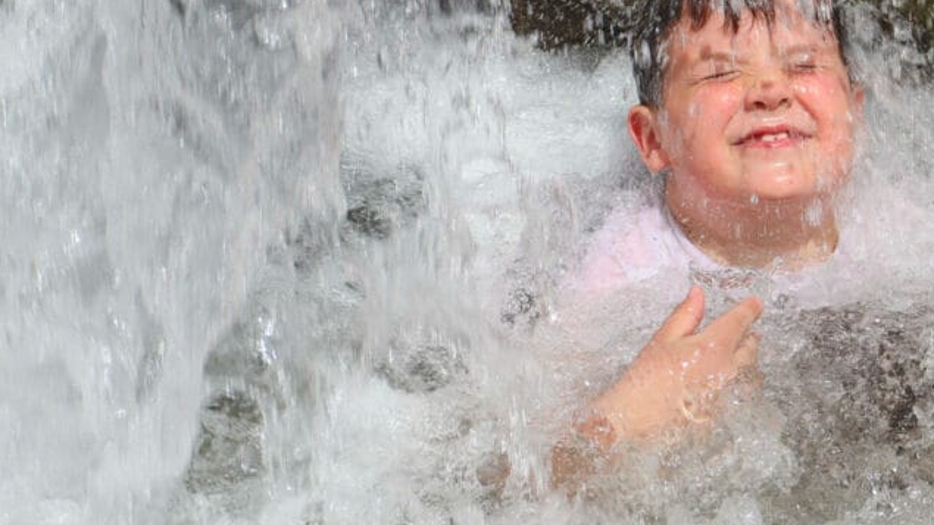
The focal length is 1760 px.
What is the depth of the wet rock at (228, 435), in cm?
287.9
